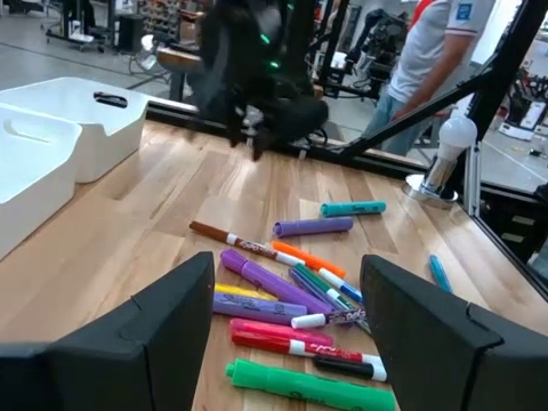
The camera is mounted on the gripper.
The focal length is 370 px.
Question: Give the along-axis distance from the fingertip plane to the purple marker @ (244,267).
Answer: 0.226 meters

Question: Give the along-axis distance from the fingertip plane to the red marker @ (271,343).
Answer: 0.139 meters

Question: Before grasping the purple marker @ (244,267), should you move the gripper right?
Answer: no

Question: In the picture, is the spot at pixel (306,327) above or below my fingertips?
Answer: below

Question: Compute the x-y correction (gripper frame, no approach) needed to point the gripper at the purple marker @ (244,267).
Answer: left: 0.027 meters, down: 0.123 meters

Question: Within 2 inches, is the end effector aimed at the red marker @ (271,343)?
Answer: no

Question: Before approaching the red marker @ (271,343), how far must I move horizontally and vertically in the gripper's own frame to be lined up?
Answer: left: 0.003 meters, down: 0.142 meters

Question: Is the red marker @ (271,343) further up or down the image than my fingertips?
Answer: down

